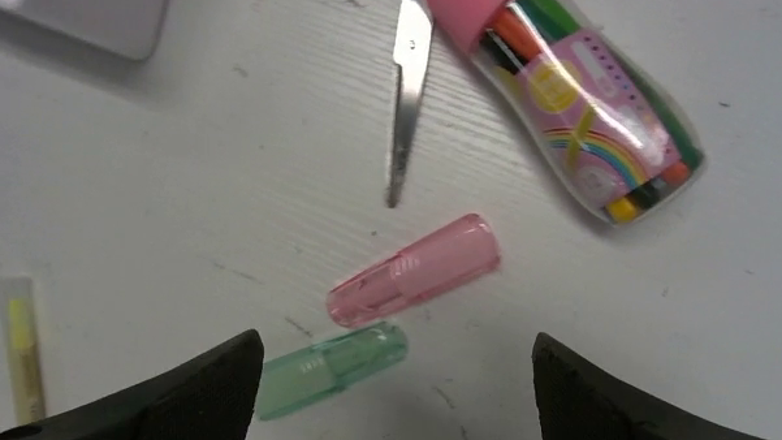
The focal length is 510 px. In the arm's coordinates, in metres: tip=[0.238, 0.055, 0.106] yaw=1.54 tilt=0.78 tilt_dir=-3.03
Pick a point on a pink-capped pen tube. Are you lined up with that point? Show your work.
Pink-capped pen tube: pixel (456, 254)
Spot straight below the gripper: (432, 300)
Error right in the picture ≈ 0.010 m
Error up in the picture ≈ 0.022 m
Picture right, in the arm's axes = (cos(yaw), sin(yaw)) = (cos(1.54), sin(1.54)) = (0.031, 1.000)
Picture up, in the arm's axes = (-sin(yaw), cos(yaw)) = (-1.000, 0.031)
Move = error right × picture right + error up × picture up = 0.010 × (0.031, 1.000) + 0.022 × (-1.000, 0.031) = (-0.022, 0.011) m
Goal = tip + move = (0.238, 0.055) + (-0.022, 0.011) = (0.216, 0.066) m
Distance to move = √((-0.022)² + 0.011²) = 0.025 m
Lined up (within 0.02 m)? 0.025 ≥ 0.02, so no
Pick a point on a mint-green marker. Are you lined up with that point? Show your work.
Mint-green marker: pixel (302, 378)
Spot straight below the gripper: (432, 300)
Error right in the picture ≈ -0.063 m
Error up in the picture ≈ -0.039 m
Picture right, in the arm's axes = (cos(yaw), sin(yaw)) = (cos(1.54), sin(1.54)) = (0.031, 1.000)
Picture up, in the arm's axes = (-sin(yaw), cos(yaw)) = (-1.000, 0.031)
Move = error right × picture right + error up × picture up = -0.063 × (0.031, 1.000) + (-0.039) × (-1.000, 0.031) = (0.037, -0.064) m
Goal = tip + move = (0.238, 0.055) + (0.037, -0.064) = (0.275, -0.009) m
Distance to move = √(0.037² + (-0.064)²) = 0.074 m
Lined up (within 0.02 m)? 0.074 ≥ 0.02, so no
